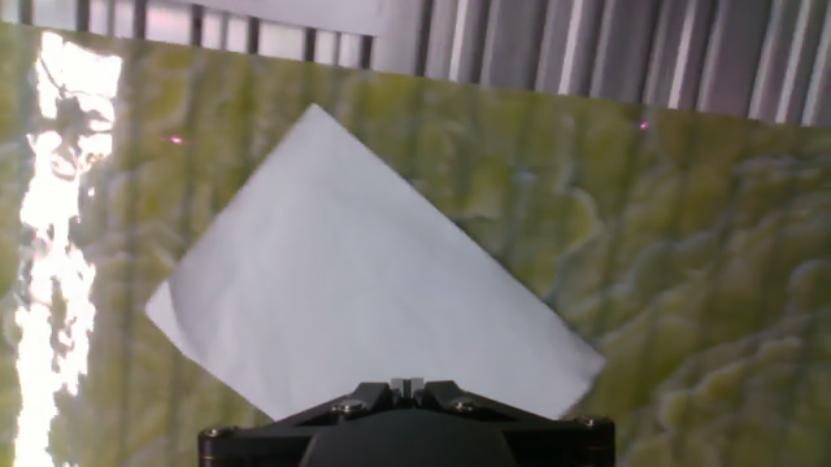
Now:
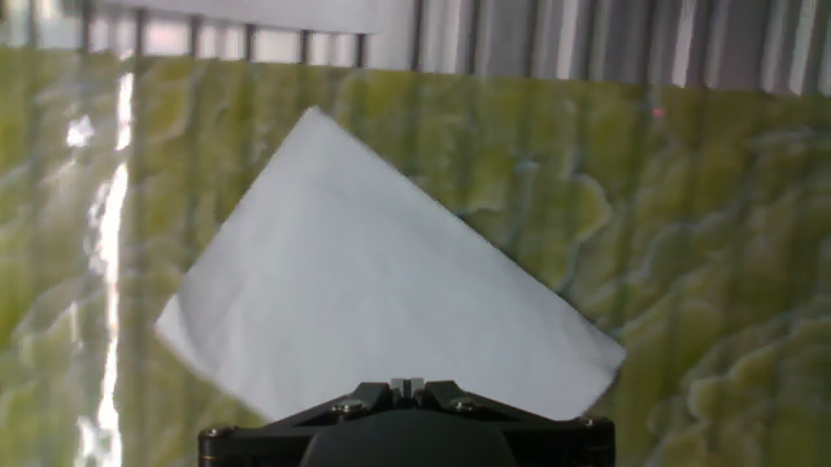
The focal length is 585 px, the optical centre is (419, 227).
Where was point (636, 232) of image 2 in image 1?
[623, 247]
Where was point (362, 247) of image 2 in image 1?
[357, 246]
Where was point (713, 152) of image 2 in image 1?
[701, 175]
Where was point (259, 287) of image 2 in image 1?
[250, 279]
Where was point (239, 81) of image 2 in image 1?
[242, 74]
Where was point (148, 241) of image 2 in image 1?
[140, 228]
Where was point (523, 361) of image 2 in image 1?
[507, 365]
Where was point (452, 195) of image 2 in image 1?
[449, 201]
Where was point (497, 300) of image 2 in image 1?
[486, 305]
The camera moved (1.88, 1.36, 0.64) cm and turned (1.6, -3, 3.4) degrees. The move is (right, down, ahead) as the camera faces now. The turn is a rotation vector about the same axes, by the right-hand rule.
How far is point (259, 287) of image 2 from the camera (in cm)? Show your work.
Match in image 1: (250, 279)
Lens distortion: small
With the camera's turn undone = (250, 279) rotated by (-1.6, 3, -3.4) degrees = (286, 304)
Shift in x = 286 − 259 = 27 px
Pixels from centre = 286 − 419 = -133 px
Depth = (focal length × move right − pixels from centre × move ahead) / shift = (585 × 1.88 − (-133) × 0.64) / 27 = (1099.8 − (-85.12)) / 27 = 1184.92 / 27 = 43.9 cm
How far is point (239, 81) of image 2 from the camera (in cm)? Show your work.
Match in image 1: (242, 74)
Lens distortion: small
With the camera's turn undone = (242, 74) rotated by (-1.6, 3, -3.4) degrees = (268, 103)
Shift in x = 268 − 239 = 29 px
Pixels from centre = 268 − 419 = -151 px
Depth = (focal length × move right − pixels from centre × move ahead) / shift = (585 × 1.88 − (-151) × 0.64) / 29 = (1099.8 − (-96.64)) / 29 = 1196.44 / 29 = 41.3 cm
